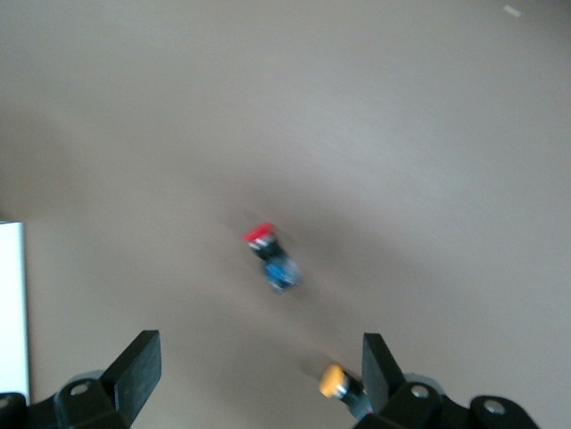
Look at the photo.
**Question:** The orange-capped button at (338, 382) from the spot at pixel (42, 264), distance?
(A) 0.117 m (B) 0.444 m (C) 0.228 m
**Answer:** B

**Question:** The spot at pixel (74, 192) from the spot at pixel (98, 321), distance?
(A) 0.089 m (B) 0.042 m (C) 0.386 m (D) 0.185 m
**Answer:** D

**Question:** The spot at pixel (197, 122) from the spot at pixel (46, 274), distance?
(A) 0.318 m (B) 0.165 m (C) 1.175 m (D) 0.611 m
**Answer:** A

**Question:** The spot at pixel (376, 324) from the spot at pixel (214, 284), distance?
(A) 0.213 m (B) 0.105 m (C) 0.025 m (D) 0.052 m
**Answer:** A

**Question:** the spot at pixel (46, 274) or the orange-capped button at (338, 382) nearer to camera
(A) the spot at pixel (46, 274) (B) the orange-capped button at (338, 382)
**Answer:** B

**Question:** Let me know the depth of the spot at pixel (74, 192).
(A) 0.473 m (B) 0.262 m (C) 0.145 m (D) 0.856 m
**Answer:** A

